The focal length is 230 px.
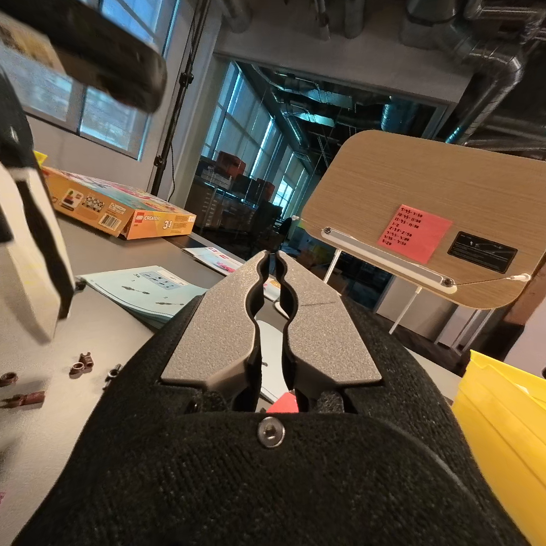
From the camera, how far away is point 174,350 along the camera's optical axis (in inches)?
2.88

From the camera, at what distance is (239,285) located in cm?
10.3

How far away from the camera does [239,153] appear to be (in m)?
4.954

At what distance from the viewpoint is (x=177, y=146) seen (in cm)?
311.6

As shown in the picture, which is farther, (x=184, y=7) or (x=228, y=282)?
(x=184, y=7)

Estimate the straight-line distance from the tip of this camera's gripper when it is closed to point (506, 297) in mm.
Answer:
348

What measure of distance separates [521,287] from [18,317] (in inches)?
19.41

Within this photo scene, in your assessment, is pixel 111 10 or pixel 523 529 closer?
pixel 523 529

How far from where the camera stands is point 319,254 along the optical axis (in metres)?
4.643

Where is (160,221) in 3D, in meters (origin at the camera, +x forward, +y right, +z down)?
(0.500, -0.245, -0.113)

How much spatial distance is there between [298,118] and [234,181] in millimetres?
2073

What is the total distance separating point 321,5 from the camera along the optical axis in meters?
2.128

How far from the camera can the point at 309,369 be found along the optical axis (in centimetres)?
6.8

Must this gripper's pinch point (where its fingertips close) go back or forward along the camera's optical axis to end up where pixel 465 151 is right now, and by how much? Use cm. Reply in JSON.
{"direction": "forward", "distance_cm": 21.4}

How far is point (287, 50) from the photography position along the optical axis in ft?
8.666

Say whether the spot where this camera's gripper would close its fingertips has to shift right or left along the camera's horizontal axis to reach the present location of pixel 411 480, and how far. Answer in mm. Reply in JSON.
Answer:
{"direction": "right", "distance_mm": 26}

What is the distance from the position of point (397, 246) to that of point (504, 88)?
9.628 feet

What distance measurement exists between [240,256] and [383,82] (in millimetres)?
2779

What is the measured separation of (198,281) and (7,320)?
0.748 feet

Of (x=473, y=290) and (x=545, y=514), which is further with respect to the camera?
(x=473, y=290)

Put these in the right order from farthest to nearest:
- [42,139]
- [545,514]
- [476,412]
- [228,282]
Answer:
[42,139] > [476,412] > [545,514] > [228,282]

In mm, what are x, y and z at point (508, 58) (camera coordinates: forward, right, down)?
(1836, 1886, -1720)

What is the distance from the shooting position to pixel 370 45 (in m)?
2.340

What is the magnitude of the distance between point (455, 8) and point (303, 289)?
10.086 ft

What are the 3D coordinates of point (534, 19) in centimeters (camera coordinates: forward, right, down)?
(167.4, 191.3, -185.3)

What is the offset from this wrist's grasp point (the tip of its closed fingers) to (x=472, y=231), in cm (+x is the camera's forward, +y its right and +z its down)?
(18.4, 29.4, -4.8)

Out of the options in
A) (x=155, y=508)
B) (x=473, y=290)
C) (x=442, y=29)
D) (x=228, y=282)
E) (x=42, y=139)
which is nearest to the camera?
(x=155, y=508)
